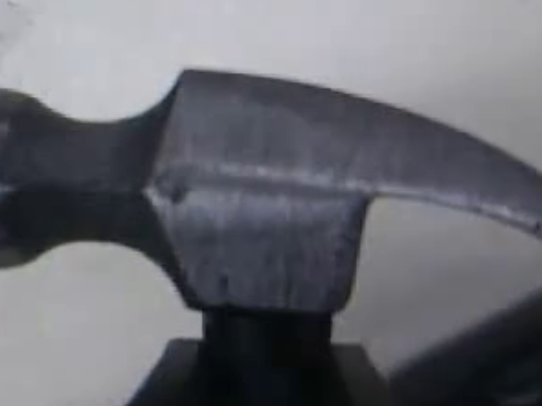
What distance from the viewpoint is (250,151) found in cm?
10.3

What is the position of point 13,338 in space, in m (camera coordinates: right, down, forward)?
(-0.060, 0.031, 0.209)

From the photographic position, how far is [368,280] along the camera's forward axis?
0.216 metres

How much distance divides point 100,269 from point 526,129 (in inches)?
4.17

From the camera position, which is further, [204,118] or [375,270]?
[375,270]

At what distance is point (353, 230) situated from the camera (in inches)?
4.20

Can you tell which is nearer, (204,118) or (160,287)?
(204,118)

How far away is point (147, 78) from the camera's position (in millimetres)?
209

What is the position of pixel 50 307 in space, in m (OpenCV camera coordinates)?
(-0.051, 0.024, 0.210)

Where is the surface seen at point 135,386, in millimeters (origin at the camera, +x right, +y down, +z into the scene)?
(-32, 43, 213)

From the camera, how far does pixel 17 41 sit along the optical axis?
0.206m

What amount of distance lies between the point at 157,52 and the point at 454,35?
7.0 centimetres

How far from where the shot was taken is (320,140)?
0.347ft

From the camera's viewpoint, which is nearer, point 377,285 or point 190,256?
point 190,256

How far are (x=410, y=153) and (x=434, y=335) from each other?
117mm

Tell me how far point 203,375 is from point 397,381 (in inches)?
4.45

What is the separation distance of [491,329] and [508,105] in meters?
0.053

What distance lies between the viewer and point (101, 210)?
0.347 feet

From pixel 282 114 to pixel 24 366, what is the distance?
0.422ft

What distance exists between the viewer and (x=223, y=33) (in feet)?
0.688

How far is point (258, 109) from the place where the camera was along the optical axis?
4.17 inches
